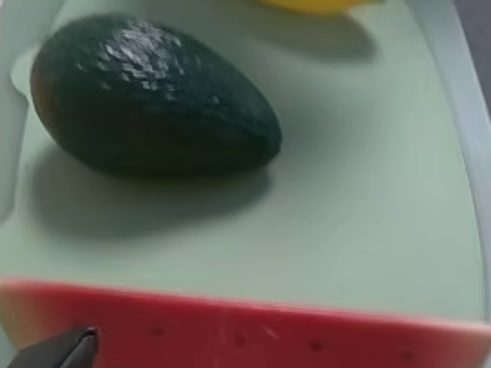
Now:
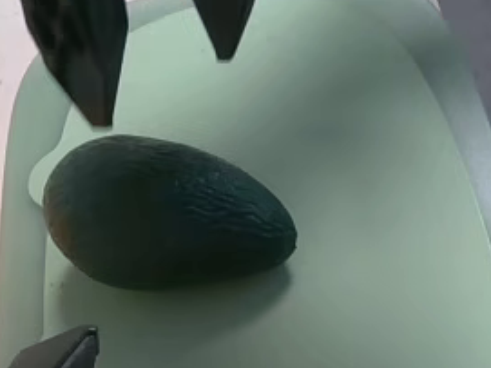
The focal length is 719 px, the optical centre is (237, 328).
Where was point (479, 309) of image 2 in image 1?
[441, 241]
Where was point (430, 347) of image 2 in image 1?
[392, 270]
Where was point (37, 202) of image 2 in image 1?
[19, 89]
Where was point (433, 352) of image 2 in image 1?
[395, 275]
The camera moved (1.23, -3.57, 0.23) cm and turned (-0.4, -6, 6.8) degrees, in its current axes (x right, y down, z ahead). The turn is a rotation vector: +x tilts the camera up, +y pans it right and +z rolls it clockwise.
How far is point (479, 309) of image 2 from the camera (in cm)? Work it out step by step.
Same point in image 1: (441, 241)
Lens distortion: small
Corrected for the turn = (441, 241) rotated by (0.4, 6, -6.8) degrees = (513, 204)
Shift in y = 204 - 309 = -105 px
Pixels from centre = 204 - 328 = -124 px
Depth = (focal length · move down - pixels from centre · move ahead) / shift = (719 · (-3.57) - (-124) · 0.23) / (-105) = (-2566.83 - (-28.52)) / (-105) = -2538.31 / (-105) = 24.2 cm
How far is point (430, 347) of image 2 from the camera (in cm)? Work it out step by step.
Same point in image 1: (392, 270)
Lens distortion: small
Corrected for the turn = (392, 270) rotated by (0.4, 6, -6.8) degrees = (464, 240)
Shift in y = 240 - 347 = -107 px
Pixels from centre = 240 - 328 = -88 px
Depth = (focal length · move down - pixels from centre · move ahead) / shift = (719 · (-3.57) - (-88) · 0.23) / (-107) = (-2566.83 - (-20.24)) / (-107) = -2546.59 / (-107) = 23.8 cm
